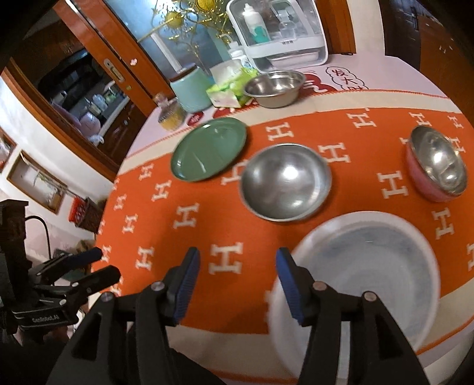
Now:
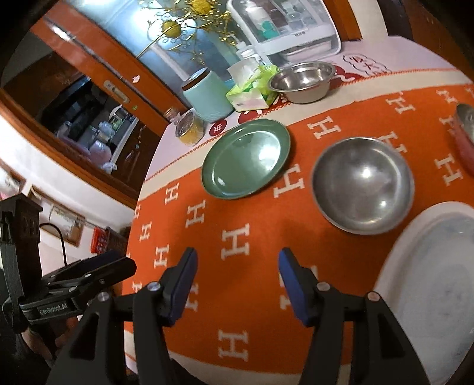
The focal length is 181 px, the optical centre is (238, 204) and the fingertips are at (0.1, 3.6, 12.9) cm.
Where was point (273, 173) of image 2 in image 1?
[224, 165]
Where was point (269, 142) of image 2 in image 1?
[229, 139]
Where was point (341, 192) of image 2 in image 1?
[266, 187]
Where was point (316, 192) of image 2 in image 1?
[243, 183]
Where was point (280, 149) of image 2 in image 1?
[235, 145]
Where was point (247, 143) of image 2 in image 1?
[212, 137]
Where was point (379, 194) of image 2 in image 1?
[297, 193]
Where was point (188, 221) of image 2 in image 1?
[155, 196]
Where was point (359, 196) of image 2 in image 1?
[280, 192]
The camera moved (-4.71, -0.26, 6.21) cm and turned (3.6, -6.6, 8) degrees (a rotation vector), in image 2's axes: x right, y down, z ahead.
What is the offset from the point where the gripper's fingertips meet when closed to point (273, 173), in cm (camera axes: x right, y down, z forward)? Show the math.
Match in image 1: (224, 165)
Lens distortion: small
Without the rotation = (224, 165) rotated by (-3.6, 6.6, -8) degrees = (240, 178)
Disparity in x = 240 - 273 = -33 px
Pixels from centre = 240 - 238 = 2 px
Depth = (focal length * move right - pixels from centre * move ahead) / disparity = (181 * (-4.71) - 2 * 6.21) / (-33) = (-852.51 - 12.42) / (-33) = -864.93 / (-33) = 26.2 cm
Right of the camera: about 5.3 cm
Down from the camera: about -4.6 cm
Offset = (right, down, depth) - fingertips = (5.3, -4.6, 26.2) - (0.1, 3.6, 12.9) = (5.2, -8.2, 13.3) cm
Between the fingers? no
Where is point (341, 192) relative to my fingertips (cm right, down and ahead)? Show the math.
Match in image 1: (266, 187)
Lens distortion: too large to triangulate
Estimated depth: about 16.8 cm
Right of the camera: about 10.9 cm
Down from the camera: about -1.3 cm
Offset = (right, down, depth) - fingertips = (10.9, -1.3, 16.8) - (0.1, 3.6, 12.9) = (10.8, -4.9, 3.9) cm
Between the fingers? no
